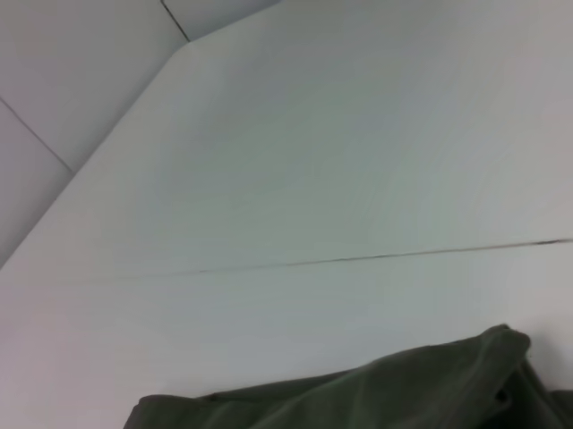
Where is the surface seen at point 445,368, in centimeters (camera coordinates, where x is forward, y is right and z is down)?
(27.3, 7.7, 7.6)

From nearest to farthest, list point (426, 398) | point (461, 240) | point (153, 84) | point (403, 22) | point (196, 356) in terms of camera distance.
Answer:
point (426, 398), point (461, 240), point (196, 356), point (403, 22), point (153, 84)

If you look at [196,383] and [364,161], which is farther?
[364,161]

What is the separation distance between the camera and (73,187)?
0.830 meters

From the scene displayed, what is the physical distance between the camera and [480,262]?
335 millimetres

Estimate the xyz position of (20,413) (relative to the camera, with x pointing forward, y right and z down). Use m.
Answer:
(0.480, -0.239, 0.173)

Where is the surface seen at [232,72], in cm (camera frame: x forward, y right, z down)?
(81.7, -9.0, -21.6)

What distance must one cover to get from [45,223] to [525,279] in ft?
2.215

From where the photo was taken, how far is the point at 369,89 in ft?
1.840

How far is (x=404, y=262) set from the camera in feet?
1.207

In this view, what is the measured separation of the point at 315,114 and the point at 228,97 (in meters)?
0.211

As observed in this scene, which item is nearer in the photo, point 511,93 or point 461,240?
point 461,240

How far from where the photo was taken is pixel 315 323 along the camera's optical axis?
37.1cm

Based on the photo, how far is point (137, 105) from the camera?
957mm

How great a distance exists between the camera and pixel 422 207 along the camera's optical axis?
396mm

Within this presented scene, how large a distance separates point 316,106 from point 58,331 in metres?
0.354

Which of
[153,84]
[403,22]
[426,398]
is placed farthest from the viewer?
[153,84]

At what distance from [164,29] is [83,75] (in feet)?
0.704

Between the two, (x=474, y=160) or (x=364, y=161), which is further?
(x=364, y=161)

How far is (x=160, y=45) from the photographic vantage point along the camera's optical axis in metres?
1.050

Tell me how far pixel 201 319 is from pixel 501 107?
291mm

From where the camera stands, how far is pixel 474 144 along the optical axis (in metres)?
0.415

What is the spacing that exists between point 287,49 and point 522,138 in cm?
44.8
